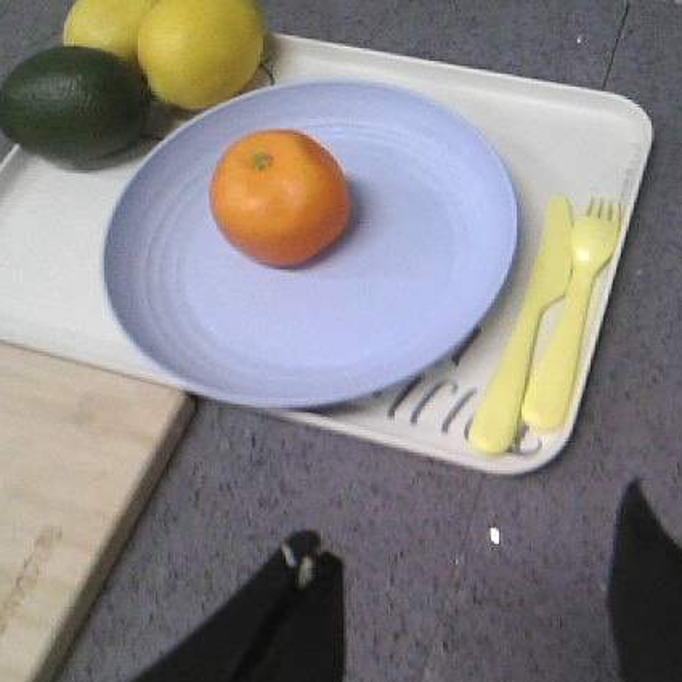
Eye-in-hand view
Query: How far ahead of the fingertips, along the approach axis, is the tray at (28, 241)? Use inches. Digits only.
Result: 14
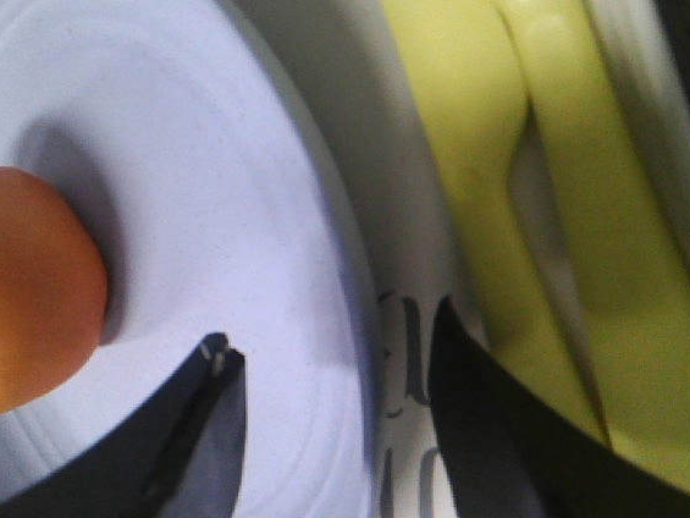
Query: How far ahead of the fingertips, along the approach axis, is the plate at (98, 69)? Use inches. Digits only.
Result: 3
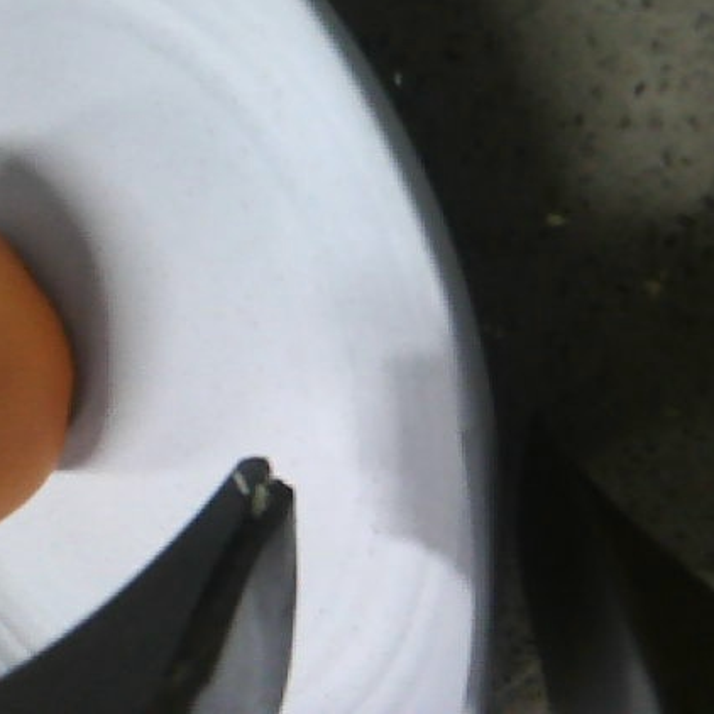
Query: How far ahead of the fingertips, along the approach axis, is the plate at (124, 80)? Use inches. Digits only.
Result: 2
